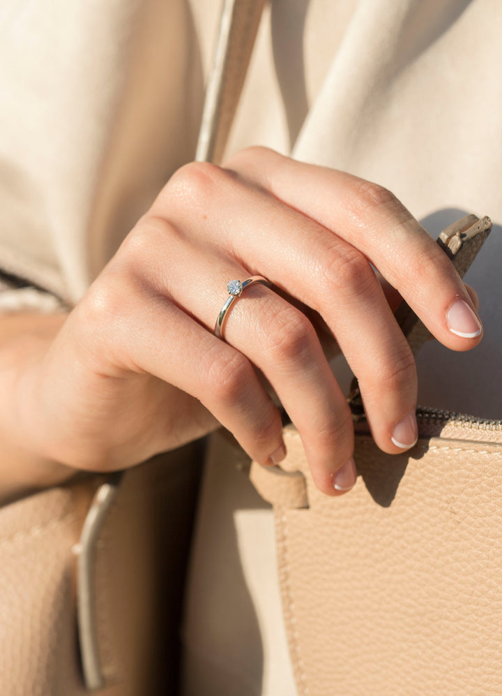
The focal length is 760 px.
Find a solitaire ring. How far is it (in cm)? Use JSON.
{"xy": [233, 296], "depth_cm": 19.5}
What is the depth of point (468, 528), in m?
0.19
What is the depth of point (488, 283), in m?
0.23
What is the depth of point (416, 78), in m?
0.23
